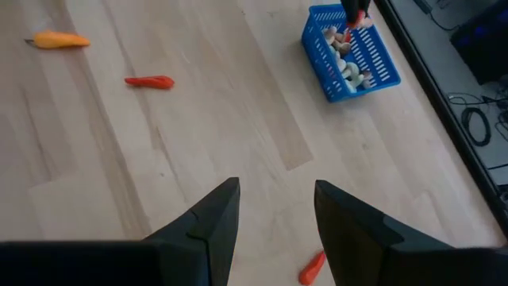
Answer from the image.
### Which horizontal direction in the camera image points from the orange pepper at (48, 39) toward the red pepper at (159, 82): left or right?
Right

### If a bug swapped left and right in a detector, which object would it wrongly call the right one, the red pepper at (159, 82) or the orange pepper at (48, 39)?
The orange pepper

